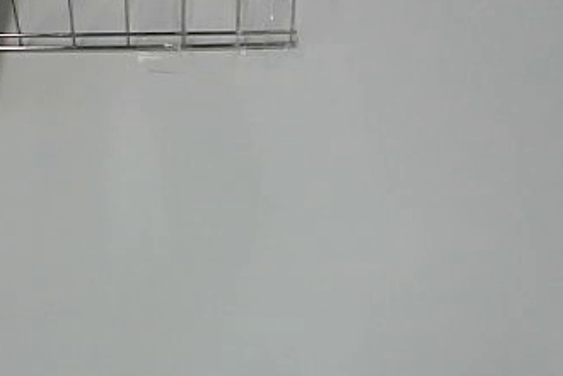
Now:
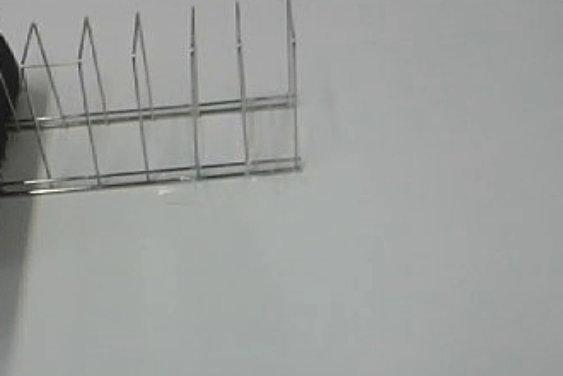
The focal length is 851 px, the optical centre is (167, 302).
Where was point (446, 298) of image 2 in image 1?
[444, 184]
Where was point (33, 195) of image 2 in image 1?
[0, 51]
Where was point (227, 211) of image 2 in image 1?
[213, 82]
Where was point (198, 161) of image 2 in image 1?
[185, 27]
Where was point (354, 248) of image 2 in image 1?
[348, 128]
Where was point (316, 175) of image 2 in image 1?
[311, 56]
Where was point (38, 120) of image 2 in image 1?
out of view
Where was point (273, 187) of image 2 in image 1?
[265, 61]
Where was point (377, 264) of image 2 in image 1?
[373, 145]
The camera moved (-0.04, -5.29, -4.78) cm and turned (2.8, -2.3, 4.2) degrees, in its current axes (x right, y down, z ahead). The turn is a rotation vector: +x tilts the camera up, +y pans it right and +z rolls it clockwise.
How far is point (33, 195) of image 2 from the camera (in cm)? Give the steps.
Same point in image 1: (0, 51)
Lens distortion: small
Corrected for the turn = (0, 51) rotated by (-2.8, 2.3, -4.2) degrees = (21, 109)
Parallax in y = 109 − 195 = -86 px
Pixels from centre = 109 − 302 = -193 px
Depth = (focal length × move down − pixels from centre × move ahead) / parallax = (851 × (-5.29) − (-193) × (-4.78)) / (-86) = (-4501.79 − 922.54) / (-86) = -5424.33 / (-86) = 63.1 cm
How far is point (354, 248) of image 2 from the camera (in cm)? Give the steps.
Same point in image 1: (348, 128)
Lens distortion: small
Corrected for the turn = (348, 128) rotated by (-2.8, 2.3, -4.2) degrees = (370, 156)
Parallax in y = 156 − 248 = -92 px
Pixels from centre = 156 − 302 = -146 px
Depth = (focal length × move down − pixels from centre × move ahead) / parallax = (851 × (-5.29) − (-146) × (-4.78)) / (-92) = (-4501.79 − 697.88) / (-92) = -5199.67 / (-92) = 56.5 cm
